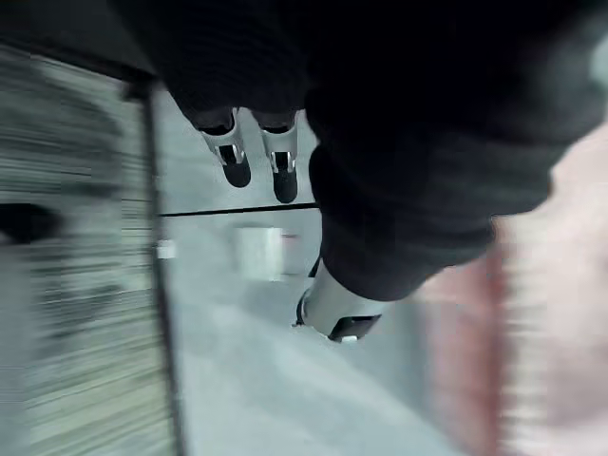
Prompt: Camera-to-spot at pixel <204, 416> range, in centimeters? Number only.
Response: 69.2

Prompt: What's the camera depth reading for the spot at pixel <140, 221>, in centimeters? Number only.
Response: 66.2

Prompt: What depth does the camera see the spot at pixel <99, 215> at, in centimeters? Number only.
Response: 60.8

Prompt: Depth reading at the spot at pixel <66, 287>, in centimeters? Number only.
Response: 57.5

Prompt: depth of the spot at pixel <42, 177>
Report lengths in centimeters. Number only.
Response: 54.1

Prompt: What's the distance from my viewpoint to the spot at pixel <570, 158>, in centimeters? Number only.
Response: 22.3

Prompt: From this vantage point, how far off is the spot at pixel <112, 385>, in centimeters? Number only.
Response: 63.7

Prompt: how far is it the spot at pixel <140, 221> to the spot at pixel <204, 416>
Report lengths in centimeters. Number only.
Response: 48.5

